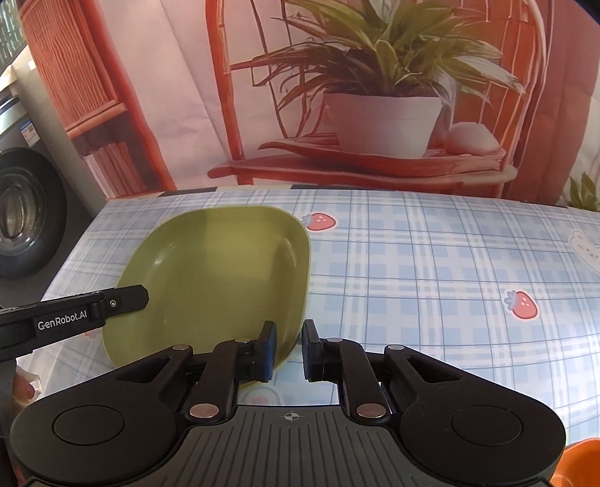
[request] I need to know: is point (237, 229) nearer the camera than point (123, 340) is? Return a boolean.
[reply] False
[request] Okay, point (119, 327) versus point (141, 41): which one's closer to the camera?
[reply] Point (119, 327)
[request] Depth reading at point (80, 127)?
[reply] About 34.2 centimeters
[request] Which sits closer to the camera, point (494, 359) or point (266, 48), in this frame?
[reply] Point (494, 359)
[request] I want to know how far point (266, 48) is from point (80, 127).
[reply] About 34.0 centimeters
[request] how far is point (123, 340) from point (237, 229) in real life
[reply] About 11.4 centimeters
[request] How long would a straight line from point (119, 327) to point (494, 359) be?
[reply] About 24.7 centimeters
